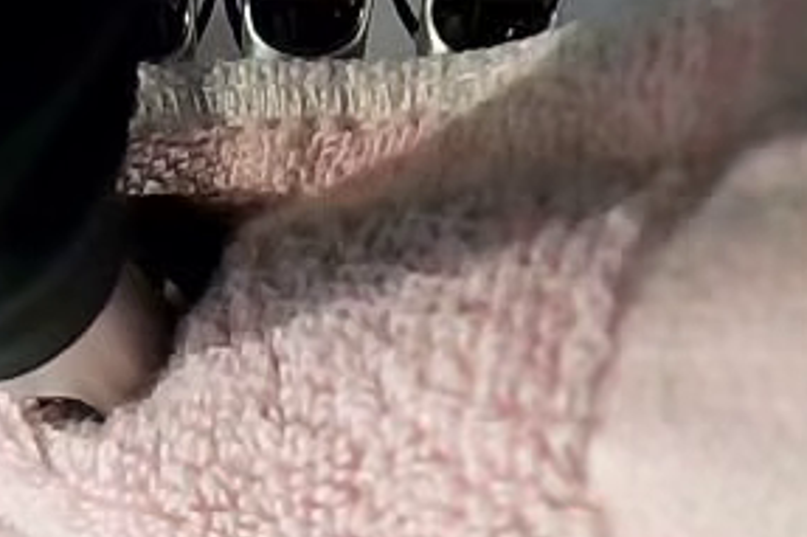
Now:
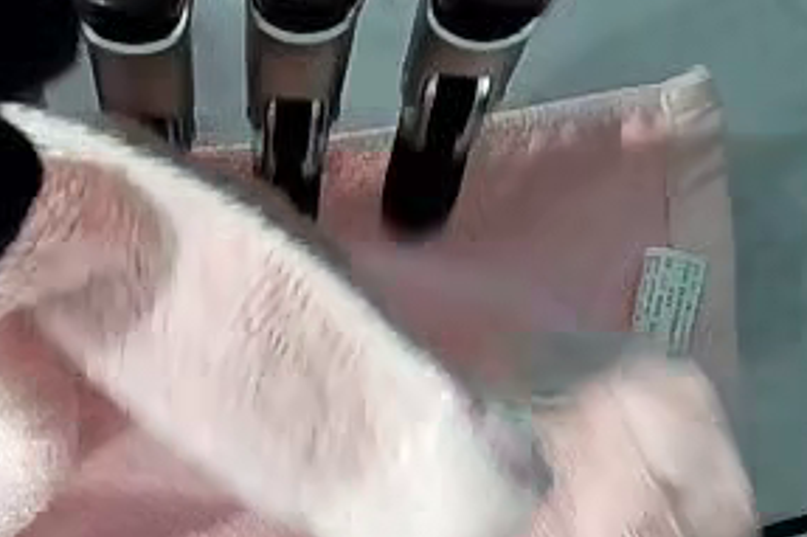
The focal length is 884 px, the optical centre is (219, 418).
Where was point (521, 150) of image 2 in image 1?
out of view
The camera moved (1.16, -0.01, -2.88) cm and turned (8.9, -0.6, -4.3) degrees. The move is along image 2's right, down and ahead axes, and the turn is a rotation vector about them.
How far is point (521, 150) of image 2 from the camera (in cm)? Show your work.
In image 1: out of view, so can't triangulate
Depth by eye: about 28.5 cm
